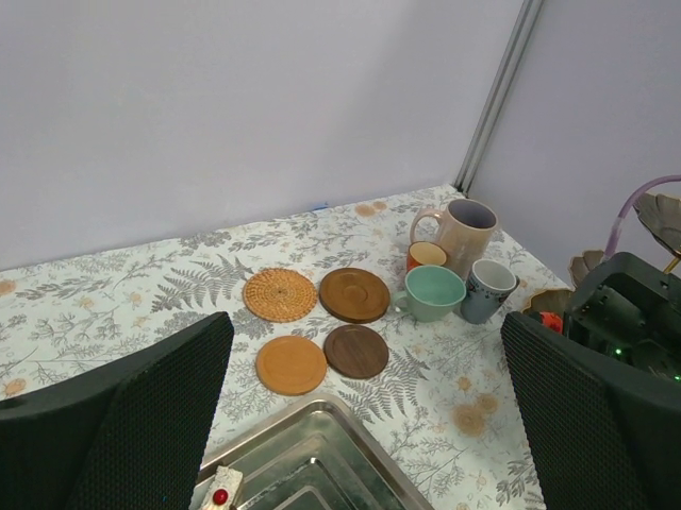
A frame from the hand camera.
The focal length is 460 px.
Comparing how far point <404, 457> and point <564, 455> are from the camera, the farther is point <404, 457>.
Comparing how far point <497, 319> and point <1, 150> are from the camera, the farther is point <497, 319>.
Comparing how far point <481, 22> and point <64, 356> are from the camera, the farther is point <481, 22>.
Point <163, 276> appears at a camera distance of 67.9 cm.
